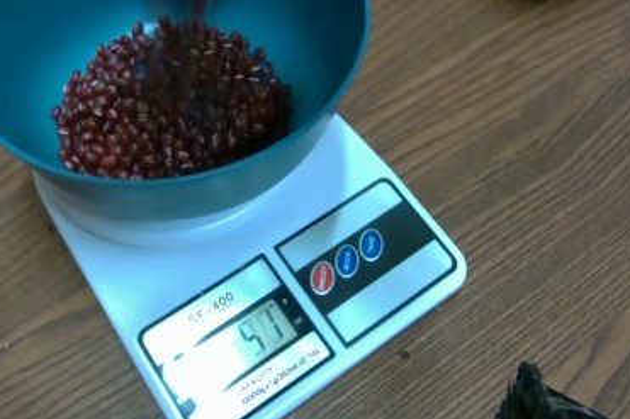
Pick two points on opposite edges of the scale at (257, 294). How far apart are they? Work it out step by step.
Real span ≈ 15.1 cm
Edge pixels: (114, 326), (386, 166)
Apparent span = sqrt((386 - 114)^2 + (326 - 166)^2) = 316 px
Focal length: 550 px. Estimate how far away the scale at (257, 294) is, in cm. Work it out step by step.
Distance = focal length * real span / apparent span = 550 * 15.1 / 316 = 26.3 cm
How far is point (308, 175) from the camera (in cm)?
27.4
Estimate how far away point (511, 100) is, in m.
0.32
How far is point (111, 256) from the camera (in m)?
0.26
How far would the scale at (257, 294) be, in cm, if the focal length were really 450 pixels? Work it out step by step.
Distance = focal length * real span / apparent span = 450 * 15.1 / 316 = 21.5 cm
